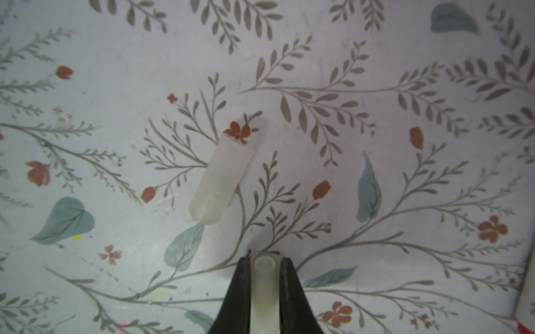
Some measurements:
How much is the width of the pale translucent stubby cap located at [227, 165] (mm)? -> 17
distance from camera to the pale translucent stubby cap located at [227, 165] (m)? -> 0.09
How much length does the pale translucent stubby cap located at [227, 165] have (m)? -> 0.04
